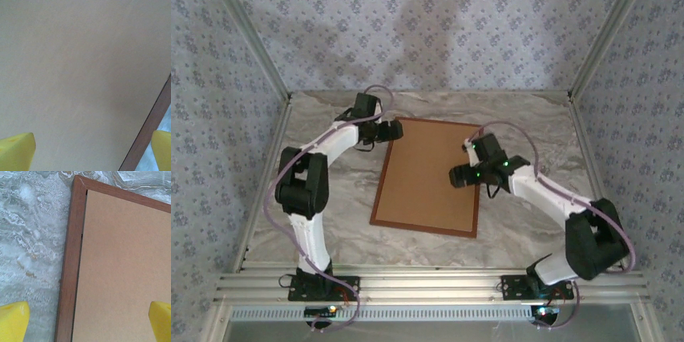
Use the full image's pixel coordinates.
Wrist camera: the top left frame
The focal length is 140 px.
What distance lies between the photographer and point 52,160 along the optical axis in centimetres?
19.4

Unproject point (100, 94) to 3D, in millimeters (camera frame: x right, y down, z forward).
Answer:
(22, 12, 192)

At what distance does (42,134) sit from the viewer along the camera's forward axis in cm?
20.2

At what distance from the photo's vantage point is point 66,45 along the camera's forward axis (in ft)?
0.703

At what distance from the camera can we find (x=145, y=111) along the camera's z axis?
0.574 ft

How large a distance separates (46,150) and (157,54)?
0.665ft

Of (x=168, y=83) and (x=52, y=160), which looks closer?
(x=168, y=83)

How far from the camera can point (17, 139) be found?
81mm

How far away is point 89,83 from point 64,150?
0.325 ft

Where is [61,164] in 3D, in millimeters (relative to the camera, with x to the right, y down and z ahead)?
(-33, 108, 191)

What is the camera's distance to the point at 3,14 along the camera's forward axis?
0.250 m

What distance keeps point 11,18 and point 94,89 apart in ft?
0.632

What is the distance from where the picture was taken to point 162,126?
0.169m

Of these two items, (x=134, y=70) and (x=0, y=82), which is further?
(x=0, y=82)

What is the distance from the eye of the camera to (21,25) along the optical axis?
239 millimetres

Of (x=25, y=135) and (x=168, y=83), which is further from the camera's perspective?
(x=168, y=83)

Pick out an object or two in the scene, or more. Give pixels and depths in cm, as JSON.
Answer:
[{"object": "board", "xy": [84, 71], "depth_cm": 20.2}]

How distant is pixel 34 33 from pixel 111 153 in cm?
21.7
